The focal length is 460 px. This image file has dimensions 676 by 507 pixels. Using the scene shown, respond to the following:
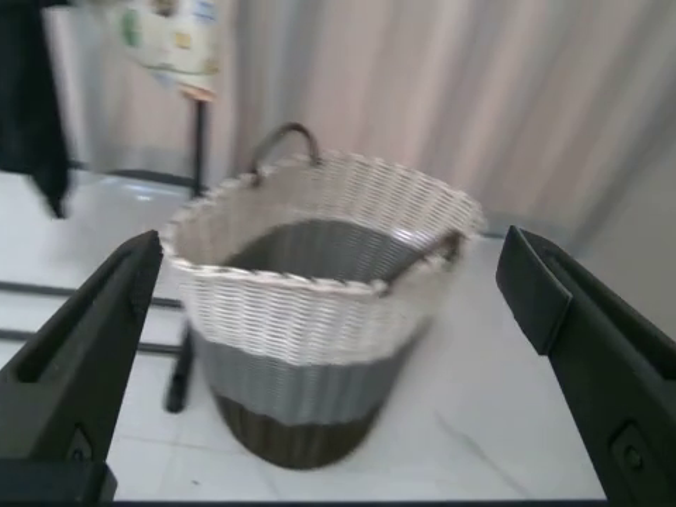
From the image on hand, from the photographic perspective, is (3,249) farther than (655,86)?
No

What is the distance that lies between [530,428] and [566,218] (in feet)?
2.862

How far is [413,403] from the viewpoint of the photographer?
3.273 ft

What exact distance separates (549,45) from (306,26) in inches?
26.21

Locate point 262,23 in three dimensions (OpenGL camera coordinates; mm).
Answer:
(-209, 633, -1229)

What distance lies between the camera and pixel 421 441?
3.037ft

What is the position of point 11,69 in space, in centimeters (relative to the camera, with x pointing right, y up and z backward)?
(-45.0, 25.4, -58.2)

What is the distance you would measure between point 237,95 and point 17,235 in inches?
27.98

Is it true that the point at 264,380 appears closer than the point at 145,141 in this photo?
Yes

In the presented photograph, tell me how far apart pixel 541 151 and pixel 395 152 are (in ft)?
1.511

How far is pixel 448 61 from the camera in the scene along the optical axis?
130.4 centimetres

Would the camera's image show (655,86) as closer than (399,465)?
No

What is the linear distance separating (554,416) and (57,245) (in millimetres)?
1272

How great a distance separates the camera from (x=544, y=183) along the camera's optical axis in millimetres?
1558

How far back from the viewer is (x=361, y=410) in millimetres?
739

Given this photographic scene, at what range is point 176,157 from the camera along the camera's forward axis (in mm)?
1466

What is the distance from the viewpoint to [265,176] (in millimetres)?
724

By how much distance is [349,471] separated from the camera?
0.831m

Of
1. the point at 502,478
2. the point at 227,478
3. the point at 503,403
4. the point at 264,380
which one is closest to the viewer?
the point at 264,380

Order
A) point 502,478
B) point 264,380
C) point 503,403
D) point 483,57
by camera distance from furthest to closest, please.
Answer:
point 483,57, point 503,403, point 502,478, point 264,380

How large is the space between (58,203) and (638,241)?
130.4 cm

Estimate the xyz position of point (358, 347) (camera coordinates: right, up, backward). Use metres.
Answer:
(0.025, -0.124, -0.611)

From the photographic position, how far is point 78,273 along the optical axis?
1047 millimetres
